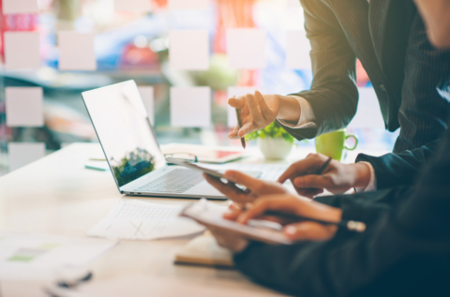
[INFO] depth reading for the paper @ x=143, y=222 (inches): 40.0
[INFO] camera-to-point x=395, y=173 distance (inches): 43.0
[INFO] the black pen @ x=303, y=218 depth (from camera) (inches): 32.9
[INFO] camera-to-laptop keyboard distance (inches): 50.4
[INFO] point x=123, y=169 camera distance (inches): 48.2
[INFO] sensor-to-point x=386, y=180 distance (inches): 43.0
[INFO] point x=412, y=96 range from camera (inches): 48.5
